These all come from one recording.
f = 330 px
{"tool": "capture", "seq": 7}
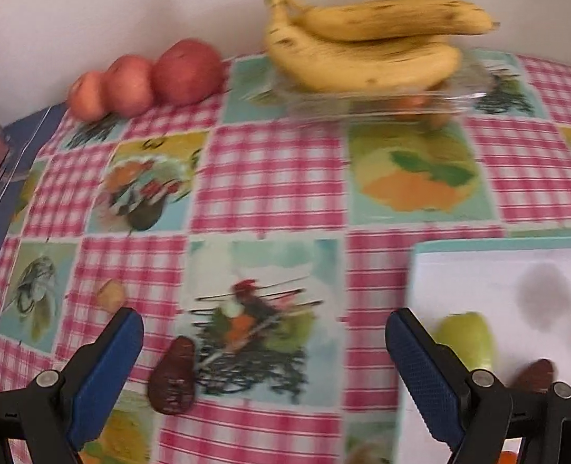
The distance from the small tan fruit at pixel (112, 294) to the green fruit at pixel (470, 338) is 10 inches.
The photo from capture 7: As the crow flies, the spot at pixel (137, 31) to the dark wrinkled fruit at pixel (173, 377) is 16 inches.
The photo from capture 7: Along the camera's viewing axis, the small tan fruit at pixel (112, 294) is 10 inches out.
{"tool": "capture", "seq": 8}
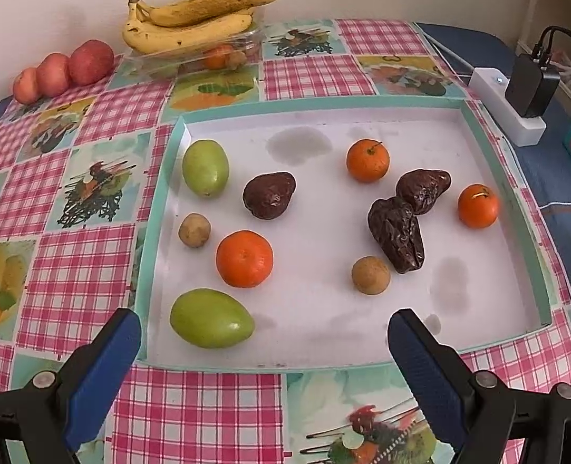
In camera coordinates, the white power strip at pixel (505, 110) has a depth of 11 inches.
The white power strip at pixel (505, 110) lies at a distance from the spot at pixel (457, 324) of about 10 inches.
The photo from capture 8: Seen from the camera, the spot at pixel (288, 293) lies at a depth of 9 inches.
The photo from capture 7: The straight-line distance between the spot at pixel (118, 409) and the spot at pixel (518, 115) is 18 inches.
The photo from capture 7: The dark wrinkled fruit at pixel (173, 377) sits 7 inches from the camera.
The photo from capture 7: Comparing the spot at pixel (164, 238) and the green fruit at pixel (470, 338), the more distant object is the spot at pixel (164, 238).
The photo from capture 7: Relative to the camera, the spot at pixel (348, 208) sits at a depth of 9 inches.
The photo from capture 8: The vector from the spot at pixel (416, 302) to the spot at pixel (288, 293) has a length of 4 inches.
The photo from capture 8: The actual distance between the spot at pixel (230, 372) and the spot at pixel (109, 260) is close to 6 inches.
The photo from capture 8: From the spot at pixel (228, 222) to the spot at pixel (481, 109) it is 12 inches.
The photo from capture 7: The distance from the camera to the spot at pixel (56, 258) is 11 inches.
